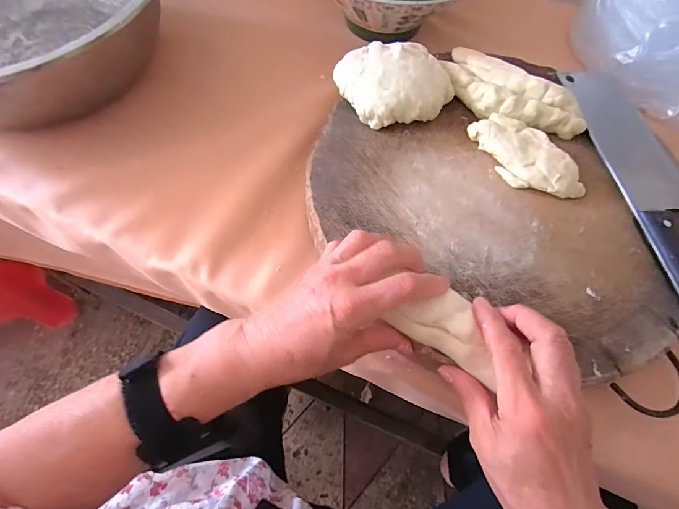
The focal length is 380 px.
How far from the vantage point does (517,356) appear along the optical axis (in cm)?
22.6

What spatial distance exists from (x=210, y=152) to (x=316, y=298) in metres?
0.245

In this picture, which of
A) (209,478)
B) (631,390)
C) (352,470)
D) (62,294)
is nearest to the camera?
(631,390)

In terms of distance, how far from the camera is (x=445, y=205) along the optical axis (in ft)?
1.105

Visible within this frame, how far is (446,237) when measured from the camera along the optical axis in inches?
12.62

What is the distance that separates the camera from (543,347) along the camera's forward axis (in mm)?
226

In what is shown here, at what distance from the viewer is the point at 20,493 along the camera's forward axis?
7.58 inches

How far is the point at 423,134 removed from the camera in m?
0.371

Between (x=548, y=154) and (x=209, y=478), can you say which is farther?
(x=209, y=478)

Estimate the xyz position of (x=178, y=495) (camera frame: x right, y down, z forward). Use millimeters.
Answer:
(-157, 235, 366)

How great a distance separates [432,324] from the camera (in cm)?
25.7

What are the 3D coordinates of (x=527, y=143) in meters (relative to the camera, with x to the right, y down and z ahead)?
(0.174, -0.103, 0.347)

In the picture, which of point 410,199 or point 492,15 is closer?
point 410,199

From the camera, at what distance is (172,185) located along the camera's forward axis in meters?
0.376

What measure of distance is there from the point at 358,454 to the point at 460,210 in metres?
0.779

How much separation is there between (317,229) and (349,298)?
4.16 inches

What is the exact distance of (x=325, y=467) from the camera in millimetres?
890

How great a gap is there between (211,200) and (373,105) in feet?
0.594

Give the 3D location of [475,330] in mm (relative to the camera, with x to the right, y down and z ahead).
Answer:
(90, 51, 249)

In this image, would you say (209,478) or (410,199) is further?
(209,478)

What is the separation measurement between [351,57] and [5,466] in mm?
399

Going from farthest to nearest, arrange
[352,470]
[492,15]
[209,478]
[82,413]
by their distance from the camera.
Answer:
[352,470] → [492,15] → [209,478] → [82,413]

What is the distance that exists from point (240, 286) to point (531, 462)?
0.249 m
